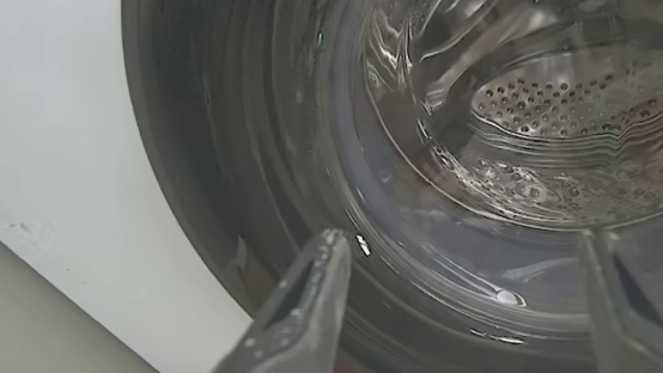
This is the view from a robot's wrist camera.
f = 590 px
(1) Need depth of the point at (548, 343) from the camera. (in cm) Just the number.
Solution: 38.8
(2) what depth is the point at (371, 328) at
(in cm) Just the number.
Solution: 41.0
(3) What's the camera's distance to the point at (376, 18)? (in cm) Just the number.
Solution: 35.2
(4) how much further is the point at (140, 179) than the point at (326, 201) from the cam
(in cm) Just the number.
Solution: 6.0
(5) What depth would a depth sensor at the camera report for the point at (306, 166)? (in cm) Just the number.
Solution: 38.4
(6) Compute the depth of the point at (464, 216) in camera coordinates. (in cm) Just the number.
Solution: 41.0
